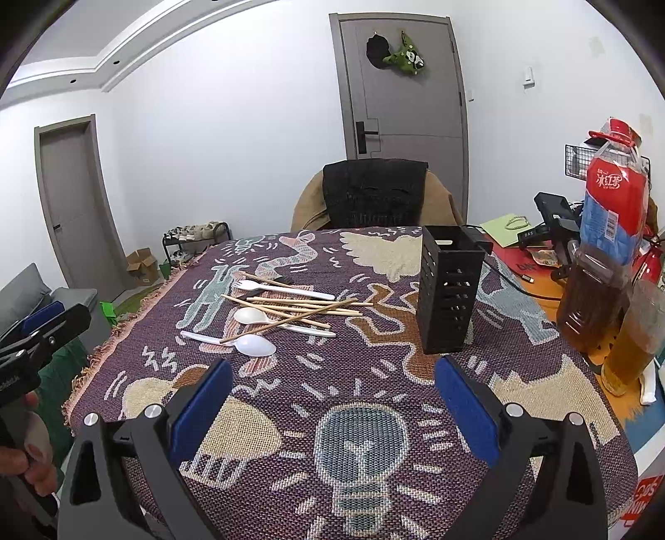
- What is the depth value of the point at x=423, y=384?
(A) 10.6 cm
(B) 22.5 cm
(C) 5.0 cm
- B
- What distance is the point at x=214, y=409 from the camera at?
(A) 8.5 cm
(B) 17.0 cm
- A
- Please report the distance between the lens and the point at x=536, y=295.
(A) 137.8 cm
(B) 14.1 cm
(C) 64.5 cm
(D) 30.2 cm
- D
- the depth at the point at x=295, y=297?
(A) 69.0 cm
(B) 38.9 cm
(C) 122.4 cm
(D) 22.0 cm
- B
